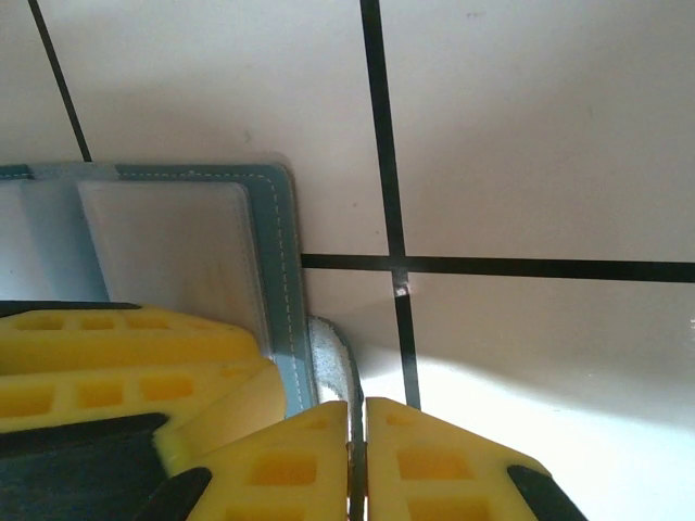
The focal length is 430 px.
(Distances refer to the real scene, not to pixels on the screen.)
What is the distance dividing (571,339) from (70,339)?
0.111m

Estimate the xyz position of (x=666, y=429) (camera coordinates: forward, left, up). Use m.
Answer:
(0.087, -0.066, -0.034)

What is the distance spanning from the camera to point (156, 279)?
13.0cm

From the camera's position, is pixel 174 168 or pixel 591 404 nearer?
pixel 591 404

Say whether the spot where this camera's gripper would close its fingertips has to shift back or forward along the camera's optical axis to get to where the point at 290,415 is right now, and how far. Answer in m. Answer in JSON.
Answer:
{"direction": "forward", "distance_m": 0.036}

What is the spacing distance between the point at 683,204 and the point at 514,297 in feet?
0.110

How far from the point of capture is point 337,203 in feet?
0.330

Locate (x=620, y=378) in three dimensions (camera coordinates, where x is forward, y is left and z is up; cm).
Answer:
(8.7, -5.6, -2.3)

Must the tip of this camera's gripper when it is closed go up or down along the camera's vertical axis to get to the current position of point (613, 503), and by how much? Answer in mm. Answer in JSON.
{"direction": "down", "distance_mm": 21}

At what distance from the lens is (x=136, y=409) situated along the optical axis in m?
0.076

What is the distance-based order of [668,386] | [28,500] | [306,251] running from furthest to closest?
[306,251], [668,386], [28,500]

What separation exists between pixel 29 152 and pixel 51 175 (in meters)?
0.016

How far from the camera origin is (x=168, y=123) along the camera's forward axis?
114 millimetres

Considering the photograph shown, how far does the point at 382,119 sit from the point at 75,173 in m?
0.106

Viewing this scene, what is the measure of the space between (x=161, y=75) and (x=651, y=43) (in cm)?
10.5

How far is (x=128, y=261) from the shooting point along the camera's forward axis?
0.434 ft

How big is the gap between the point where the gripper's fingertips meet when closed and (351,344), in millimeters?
26

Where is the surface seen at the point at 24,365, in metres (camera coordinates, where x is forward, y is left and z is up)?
(0.093, 0.071, -0.022)

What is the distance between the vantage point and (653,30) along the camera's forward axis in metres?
0.065

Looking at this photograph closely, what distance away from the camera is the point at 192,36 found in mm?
101

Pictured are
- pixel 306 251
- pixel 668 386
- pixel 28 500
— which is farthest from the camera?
pixel 306 251

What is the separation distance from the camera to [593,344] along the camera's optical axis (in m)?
0.087

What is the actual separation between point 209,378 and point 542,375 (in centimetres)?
7.3

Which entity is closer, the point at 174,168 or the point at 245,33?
the point at 245,33

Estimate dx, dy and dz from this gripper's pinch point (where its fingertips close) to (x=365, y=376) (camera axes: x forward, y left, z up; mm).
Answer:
(24, -3, 4)

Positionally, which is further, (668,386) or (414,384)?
(414,384)

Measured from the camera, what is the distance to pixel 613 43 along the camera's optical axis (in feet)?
0.223
